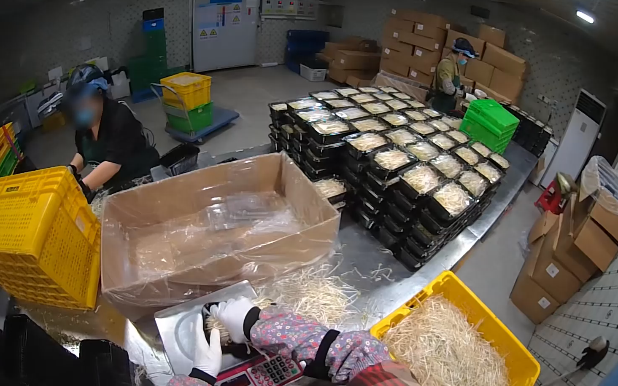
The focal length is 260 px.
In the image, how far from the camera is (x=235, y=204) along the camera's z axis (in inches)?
39.82

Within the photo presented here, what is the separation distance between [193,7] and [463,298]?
6.479 meters

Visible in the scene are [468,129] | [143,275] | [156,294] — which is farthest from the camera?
[468,129]

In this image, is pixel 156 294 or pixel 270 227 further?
pixel 270 227

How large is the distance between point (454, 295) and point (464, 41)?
2563 mm

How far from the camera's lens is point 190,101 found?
2395mm

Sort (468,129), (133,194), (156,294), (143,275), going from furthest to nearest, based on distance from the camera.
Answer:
(468,129) > (133,194) > (143,275) > (156,294)

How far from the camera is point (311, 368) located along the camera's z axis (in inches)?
15.98

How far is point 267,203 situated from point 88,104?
929 mm

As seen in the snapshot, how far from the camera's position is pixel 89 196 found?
791 mm

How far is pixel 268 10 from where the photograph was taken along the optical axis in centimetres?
537.9

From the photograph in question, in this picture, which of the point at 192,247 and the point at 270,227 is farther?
the point at 270,227

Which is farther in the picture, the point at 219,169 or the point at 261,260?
the point at 219,169

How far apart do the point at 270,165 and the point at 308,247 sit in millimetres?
396

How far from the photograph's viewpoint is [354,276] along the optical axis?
2.814 feet

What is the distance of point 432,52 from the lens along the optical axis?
3574 mm

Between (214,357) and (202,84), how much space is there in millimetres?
2684

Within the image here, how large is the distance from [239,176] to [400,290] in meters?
0.730

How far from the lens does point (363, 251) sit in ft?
3.170

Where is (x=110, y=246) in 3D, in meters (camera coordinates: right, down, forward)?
(-0.635, 0.185, 0.640)

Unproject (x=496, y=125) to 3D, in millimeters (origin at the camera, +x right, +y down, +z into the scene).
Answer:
(1375, -468, 1490)

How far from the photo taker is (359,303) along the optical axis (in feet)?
2.531

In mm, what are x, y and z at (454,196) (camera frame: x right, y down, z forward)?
(468, 18, 744)
